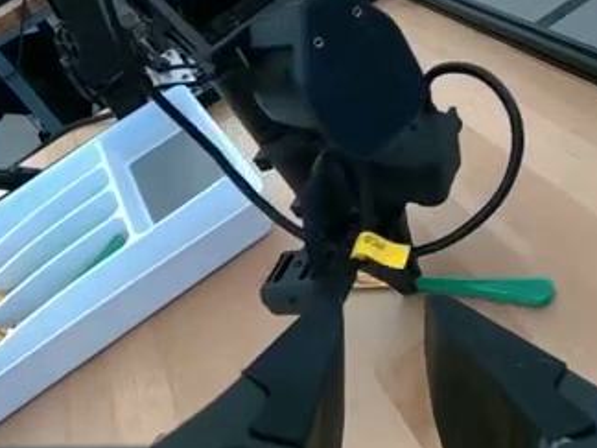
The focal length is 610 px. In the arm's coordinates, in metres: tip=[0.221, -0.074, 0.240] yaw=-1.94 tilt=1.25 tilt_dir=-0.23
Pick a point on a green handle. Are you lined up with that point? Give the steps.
Green handle: at (527, 292)
Where the gripper would land if it went straight down: below the picture
Error right in the picture ≈ 0.030 m
Error up in the picture ≈ 0.196 m
Picture right, in the arm's axes = (cos(yaw), sin(yaw)) = (cos(-1.94), sin(-1.94)) = (-0.361, -0.933)
Picture up, in the arm's axes = (-sin(yaw), cos(yaw)) = (0.933, -0.361)
Move = error right × picture right + error up × picture up = 0.030 × (-0.361, -0.933) + 0.196 × (0.933, -0.361) = (0.172, -0.099) m
Goal = tip + move = (0.221, -0.074) + (0.172, -0.099) = (0.393, -0.173) m
Length of the move = √(0.172² + (-0.099)²) = 0.198 m
Lined up (within 0.02 m)? 0.198 ≥ 0.02, so no
